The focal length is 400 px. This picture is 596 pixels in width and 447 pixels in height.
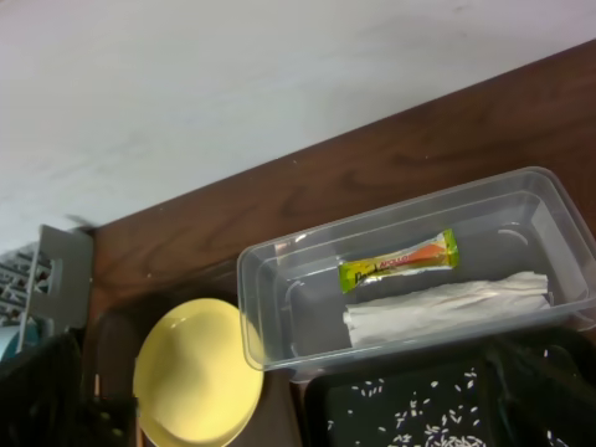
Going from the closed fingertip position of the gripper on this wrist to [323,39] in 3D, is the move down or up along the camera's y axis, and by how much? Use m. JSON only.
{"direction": "up", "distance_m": 0.244}

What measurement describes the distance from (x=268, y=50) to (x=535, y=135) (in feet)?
1.099

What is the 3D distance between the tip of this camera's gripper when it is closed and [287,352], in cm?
39.2

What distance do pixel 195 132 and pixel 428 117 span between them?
1.049ft

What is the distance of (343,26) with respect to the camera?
44.9 cm

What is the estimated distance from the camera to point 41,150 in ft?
1.718

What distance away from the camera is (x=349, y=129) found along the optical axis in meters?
0.595

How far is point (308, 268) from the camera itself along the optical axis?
1.646 ft

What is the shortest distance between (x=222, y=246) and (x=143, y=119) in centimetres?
20.5

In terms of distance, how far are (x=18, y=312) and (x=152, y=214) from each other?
27.2 cm

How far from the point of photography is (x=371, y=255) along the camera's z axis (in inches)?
19.09

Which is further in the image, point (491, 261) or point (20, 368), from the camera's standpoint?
point (491, 261)

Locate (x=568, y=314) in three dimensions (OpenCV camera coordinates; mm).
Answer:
(240, 81, 370)

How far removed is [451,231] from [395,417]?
20.7 centimetres

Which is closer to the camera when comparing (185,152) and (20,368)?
(20,368)

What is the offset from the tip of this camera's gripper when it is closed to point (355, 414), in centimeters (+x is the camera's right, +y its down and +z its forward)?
(6.7, 16.8, 33.8)

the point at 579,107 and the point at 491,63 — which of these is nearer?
the point at 579,107

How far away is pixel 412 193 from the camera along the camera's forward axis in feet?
1.707

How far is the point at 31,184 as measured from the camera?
0.572 meters

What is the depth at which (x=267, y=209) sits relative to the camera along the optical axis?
1.924 ft

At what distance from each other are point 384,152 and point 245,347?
0.324m

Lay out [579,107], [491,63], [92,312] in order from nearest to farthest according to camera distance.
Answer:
[579,107]
[491,63]
[92,312]

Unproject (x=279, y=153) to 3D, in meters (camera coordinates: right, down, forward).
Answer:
(-0.028, -0.106, 0.610)

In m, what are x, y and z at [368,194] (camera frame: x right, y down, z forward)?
(0.092, -0.039, 0.542)

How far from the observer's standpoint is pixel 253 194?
60.7 cm

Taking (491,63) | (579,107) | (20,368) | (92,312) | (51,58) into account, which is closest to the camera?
(20,368)

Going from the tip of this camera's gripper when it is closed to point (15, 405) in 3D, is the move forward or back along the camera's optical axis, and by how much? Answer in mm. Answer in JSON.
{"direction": "back", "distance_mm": 22}
